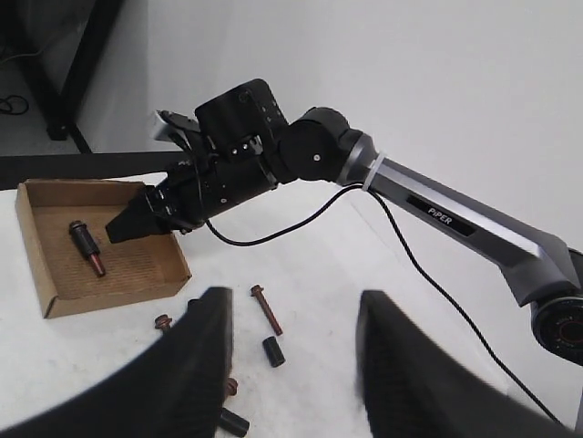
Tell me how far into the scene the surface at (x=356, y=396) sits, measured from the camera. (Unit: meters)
0.604 m
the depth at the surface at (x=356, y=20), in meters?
0.871 m
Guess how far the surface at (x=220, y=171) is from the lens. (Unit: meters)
0.454 m
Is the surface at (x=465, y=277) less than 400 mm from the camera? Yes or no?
no
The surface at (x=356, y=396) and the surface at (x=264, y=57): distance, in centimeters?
75.4 cm
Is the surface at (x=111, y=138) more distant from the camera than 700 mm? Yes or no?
yes
